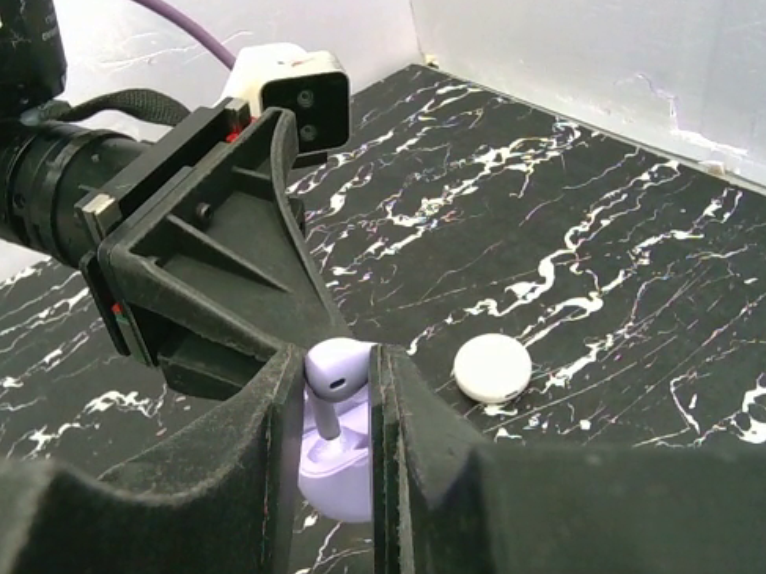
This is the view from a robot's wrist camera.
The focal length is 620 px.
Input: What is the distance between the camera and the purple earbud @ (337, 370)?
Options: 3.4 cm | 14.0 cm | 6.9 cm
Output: 14.0 cm
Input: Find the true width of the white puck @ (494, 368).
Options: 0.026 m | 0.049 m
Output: 0.049 m
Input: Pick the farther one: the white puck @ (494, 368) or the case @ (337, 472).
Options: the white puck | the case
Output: the white puck
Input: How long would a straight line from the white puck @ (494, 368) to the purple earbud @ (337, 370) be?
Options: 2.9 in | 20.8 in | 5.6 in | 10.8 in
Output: 10.8 in
